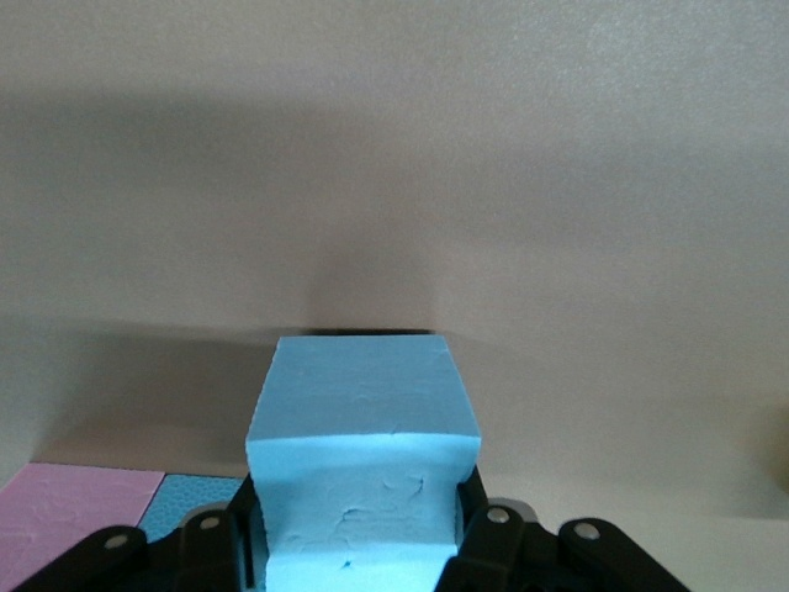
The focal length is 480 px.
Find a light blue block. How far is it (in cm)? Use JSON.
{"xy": [363, 440], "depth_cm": 12.5}
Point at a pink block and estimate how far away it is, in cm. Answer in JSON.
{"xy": [53, 505], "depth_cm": 19.6}
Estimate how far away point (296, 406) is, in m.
0.134
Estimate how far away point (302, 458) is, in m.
0.124
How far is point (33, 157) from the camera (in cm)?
15.7
